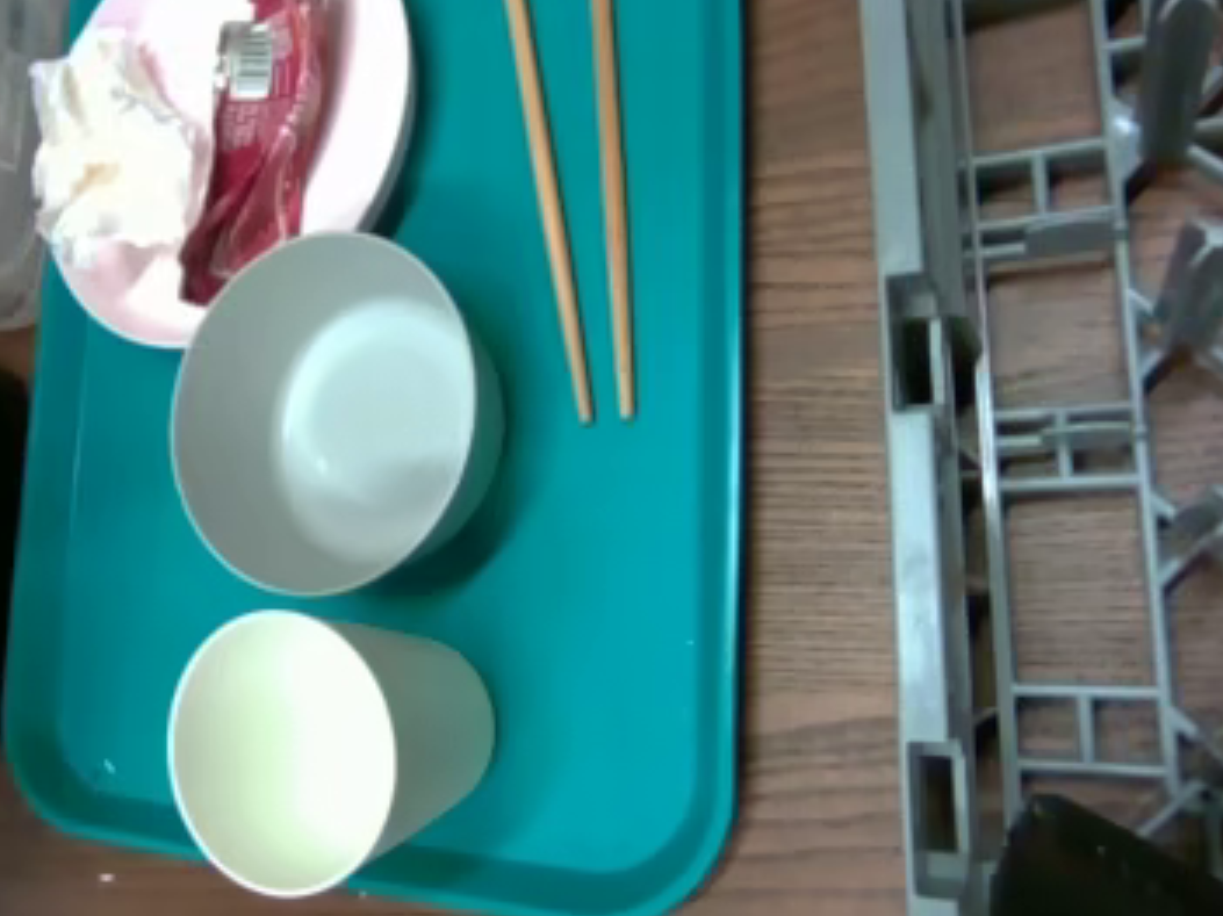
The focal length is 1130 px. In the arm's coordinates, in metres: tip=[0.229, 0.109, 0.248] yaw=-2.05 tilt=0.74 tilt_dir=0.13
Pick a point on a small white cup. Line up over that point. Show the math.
Small white cup: at (332, 726)
Spot straight below the gripper: (874, 689)
Offset right in the image ≈ -0.129 m
Offset up in the image ≈ -0.010 m
Image right, in the arm's axes = (cos(yaw), sin(yaw)) = (cos(-2.05), sin(-2.05)) = (-0.461, -0.887)
Image up, in the arm's axes = (-sin(yaw), cos(yaw)) = (0.887, -0.461)
Move = offset right · image right + offset up · image up = -0.129 · (-0.461, -0.887) + (-0.010) · (0.887, -0.461) = (0.051, 0.119) m
Target = tip + move = (0.229, 0.109) + (0.051, 0.119) = (0.280, 0.228) m
Length of the move = √(0.051² + 0.119²) = 0.129 m
Lined up already (within 0.02 m)? 0.129 ≥ 0.02, so no
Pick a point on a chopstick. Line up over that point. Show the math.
Chopstick: at (517, 26)
Spot straight below the gripper: (874, 689)
Offset right in the image ≈ -0.108 m
Offset up in the image ≈ 0.227 m
Image right, in the arm's axes = (cos(yaw), sin(yaw)) = (cos(-2.05), sin(-2.05)) = (-0.461, -0.887)
Image up, in the arm's axes = (-sin(yaw), cos(yaw)) = (0.887, -0.461)
Move = offset right · image right + offset up · image up = -0.108 · (-0.461, -0.887) + 0.227 · (0.887, -0.461) = (0.251, -0.009) m
Target = tip + move = (0.229, 0.109) + (0.251, -0.009) = (0.480, 0.100) m
Length of the move = √(0.251² + (-0.009)²) = 0.251 m
Lined up already (within 0.02 m)? 0.251 ≥ 0.02, so no
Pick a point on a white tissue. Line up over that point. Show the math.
White tissue: at (123, 158)
Spot straight below the gripper: (874, 689)
Offset right in the image ≈ -0.274 m
Offset up in the image ≈ 0.201 m
Image right, in the arm's axes = (cos(yaw), sin(yaw)) = (cos(-2.05), sin(-2.05)) = (-0.461, -0.887)
Image up, in the arm's axes = (-sin(yaw), cos(yaw)) = (0.887, -0.461)
Move = offset right · image right + offset up · image up = -0.274 · (-0.461, -0.887) + 0.201 · (0.887, -0.461) = (0.305, 0.150) m
Target = tip + move = (0.229, 0.109) + (0.305, 0.150) = (0.534, 0.259) m
Length of the move = √(0.305² + 0.150²) = 0.340 m
Lined up already (within 0.02 m)? 0.340 ≥ 0.02, so no
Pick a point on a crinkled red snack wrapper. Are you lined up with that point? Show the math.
Crinkled red snack wrapper: at (263, 127)
Spot straight below the gripper: (874, 689)
Offset right in the image ≈ -0.213 m
Offset up in the image ≈ 0.207 m
Image right, in the arm's axes = (cos(yaw), sin(yaw)) = (cos(-2.05), sin(-2.05)) = (-0.461, -0.887)
Image up, in the arm's axes = (-sin(yaw), cos(yaw)) = (0.887, -0.461)
Move = offset right · image right + offset up · image up = -0.213 · (-0.461, -0.887) + 0.207 · (0.887, -0.461) = (0.282, 0.094) m
Target = tip + move = (0.229, 0.109) + (0.282, 0.094) = (0.511, 0.203) m
Length of the move = √(0.282² + 0.094²) = 0.297 m
Lined up (within 0.02 m)? 0.297 ≥ 0.02, so no
